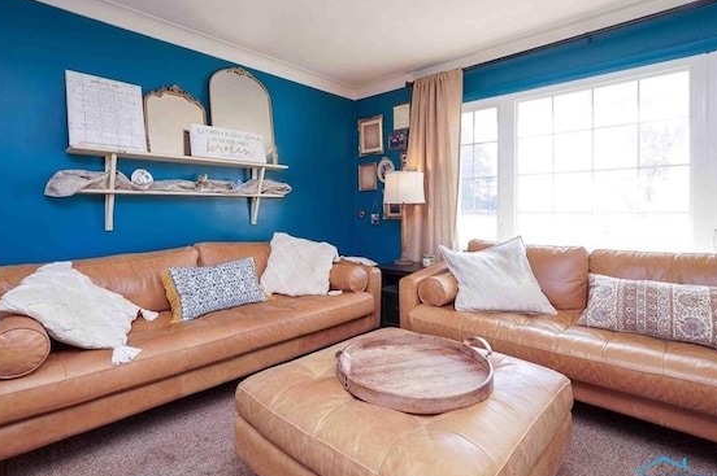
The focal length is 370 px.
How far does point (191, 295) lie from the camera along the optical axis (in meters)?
2.23

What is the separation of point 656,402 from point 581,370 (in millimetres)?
295

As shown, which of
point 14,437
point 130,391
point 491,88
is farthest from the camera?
point 491,88

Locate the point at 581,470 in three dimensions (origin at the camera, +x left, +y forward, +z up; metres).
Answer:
(-0.92, 1.52, -0.96)

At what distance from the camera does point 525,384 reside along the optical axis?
1309 mm

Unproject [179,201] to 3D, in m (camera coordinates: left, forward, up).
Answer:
(1.34, 2.83, 0.27)

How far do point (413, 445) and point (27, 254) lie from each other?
2437 millimetres

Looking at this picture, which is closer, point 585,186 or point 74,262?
point 74,262

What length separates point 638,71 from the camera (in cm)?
249

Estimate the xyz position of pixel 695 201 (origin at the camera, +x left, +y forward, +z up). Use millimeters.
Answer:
(-2084, 2296, 225)

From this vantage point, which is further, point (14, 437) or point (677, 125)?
point (677, 125)

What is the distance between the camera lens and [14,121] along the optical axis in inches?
83.9

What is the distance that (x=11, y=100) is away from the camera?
2.12 meters

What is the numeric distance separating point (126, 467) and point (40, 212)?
5.18ft

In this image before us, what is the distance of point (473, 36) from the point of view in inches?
112

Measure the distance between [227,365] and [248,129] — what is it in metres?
1.94

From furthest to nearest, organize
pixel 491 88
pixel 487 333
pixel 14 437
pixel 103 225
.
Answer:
pixel 491 88, pixel 103 225, pixel 487 333, pixel 14 437

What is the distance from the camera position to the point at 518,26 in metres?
2.70

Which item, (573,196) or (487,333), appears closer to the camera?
(487,333)

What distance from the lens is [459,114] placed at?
3.15m

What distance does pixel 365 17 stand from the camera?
8.35 feet

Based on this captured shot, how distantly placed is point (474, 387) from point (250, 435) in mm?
798

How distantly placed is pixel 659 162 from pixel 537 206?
80cm
